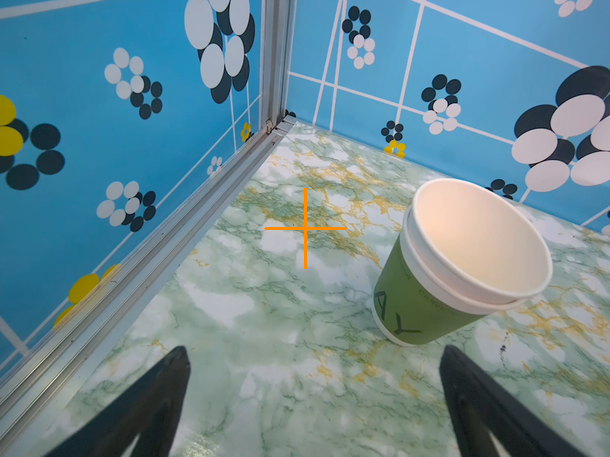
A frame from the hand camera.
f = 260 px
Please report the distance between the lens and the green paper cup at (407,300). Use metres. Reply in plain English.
It's roughly 0.190 m from the lens.

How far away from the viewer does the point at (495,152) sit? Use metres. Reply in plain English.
Approximately 0.413 m.

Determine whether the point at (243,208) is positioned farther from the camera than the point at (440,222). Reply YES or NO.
YES.

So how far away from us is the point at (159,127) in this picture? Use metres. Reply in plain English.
Looks like 0.270 m.

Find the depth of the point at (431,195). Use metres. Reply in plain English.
0.186 m, roughly.

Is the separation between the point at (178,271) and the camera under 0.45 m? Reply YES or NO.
YES.

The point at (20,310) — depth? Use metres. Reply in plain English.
About 0.208 m from the camera.

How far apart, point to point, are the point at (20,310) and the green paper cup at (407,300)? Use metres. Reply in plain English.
0.299 m or so.

